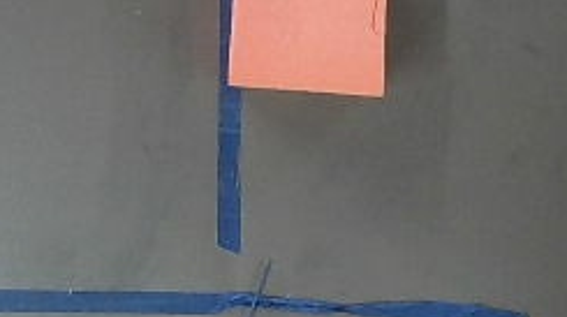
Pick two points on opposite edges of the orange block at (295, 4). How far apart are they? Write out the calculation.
Actual size ≈ 5.7 cm
Opposite edges: (234, 1), (384, 10)
Apparent size = √((384 - 234)² + (10 - 1)²) = 150 px
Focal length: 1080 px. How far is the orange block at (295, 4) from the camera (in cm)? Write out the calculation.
Depth = focal length · actual size / apparent size = 1080 · 5.7 / 150 = 41.0 cm
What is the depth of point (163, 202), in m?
0.470
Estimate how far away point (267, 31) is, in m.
0.412
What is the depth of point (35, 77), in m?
0.460
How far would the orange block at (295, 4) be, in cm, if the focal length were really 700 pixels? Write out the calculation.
Depth = focal length · actual size / apparent size = 700 · 5.7 / 150 = 26.6 cm
